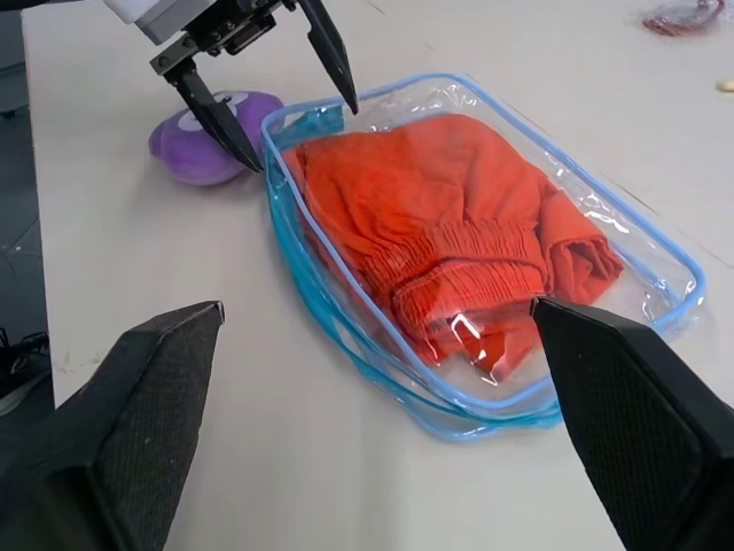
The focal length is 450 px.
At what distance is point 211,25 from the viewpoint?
24.4cm

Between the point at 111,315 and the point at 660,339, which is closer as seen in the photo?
the point at 660,339

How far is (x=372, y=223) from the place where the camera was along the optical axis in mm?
250

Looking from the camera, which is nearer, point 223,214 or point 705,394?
point 705,394

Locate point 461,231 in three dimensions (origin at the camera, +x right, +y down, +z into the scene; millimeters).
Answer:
(54, -23, 242)

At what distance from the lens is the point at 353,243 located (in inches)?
9.60

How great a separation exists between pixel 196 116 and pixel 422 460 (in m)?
0.230

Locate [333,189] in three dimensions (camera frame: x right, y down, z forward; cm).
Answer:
(-1.6, -5.0, 27.1)

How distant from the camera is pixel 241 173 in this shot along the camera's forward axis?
12.66 inches

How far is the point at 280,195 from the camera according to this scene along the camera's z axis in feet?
0.920

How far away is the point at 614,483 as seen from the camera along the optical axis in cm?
7.1

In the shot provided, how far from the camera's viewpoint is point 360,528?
0.188 m

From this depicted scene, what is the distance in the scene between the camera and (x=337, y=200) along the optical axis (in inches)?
10.48

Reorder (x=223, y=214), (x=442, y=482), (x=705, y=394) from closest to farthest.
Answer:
(x=705, y=394), (x=442, y=482), (x=223, y=214)

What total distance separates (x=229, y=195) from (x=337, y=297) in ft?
0.398

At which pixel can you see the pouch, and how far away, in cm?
(345, 346), 23.0 cm

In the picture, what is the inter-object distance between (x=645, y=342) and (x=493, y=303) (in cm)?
15.1

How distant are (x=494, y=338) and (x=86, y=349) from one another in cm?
20.9
